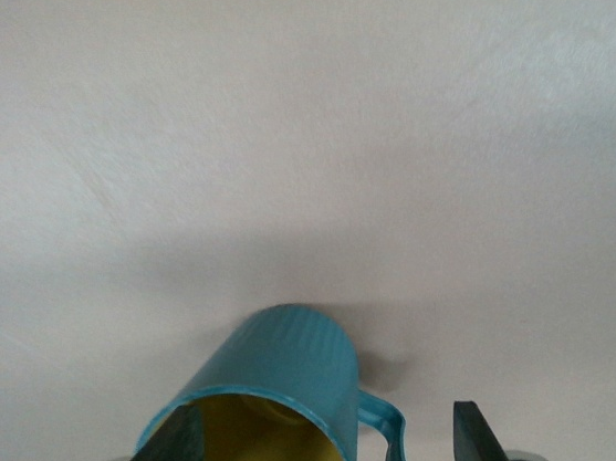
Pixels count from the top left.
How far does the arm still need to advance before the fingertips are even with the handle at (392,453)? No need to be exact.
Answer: roughly 4 centimeters
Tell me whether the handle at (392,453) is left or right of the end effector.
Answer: right
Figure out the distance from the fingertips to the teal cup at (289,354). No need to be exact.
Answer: roughly 3 centimeters
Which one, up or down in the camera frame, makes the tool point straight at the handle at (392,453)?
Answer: down
